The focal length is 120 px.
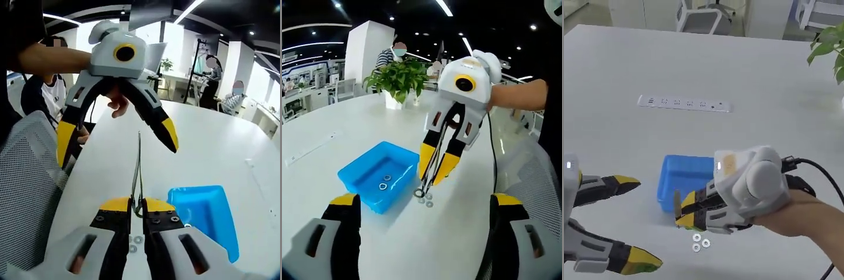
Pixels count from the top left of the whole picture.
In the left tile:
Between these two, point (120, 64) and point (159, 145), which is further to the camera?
point (159, 145)

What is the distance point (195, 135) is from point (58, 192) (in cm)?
47.1

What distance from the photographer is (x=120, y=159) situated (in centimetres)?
30.7

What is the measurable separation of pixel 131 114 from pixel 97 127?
6.26 inches

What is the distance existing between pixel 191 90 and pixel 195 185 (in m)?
2.277

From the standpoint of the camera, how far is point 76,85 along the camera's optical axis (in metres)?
0.132

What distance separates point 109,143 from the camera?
349 millimetres

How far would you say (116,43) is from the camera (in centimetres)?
11.0

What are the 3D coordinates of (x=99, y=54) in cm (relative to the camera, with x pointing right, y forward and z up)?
(-4.8, 11.7, 10.3)

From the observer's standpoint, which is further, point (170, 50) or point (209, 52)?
point (170, 50)

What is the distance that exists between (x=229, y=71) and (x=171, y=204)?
4554 millimetres

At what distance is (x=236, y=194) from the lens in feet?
0.768

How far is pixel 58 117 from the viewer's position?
0.671 meters

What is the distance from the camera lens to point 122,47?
11.4 centimetres

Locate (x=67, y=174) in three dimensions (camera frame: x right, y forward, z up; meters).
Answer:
(-0.180, 0.262, -0.085)

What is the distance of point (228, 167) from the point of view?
0.312 m

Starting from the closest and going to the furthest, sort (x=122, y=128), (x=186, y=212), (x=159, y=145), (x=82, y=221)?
(x=82, y=221) < (x=186, y=212) < (x=159, y=145) < (x=122, y=128)
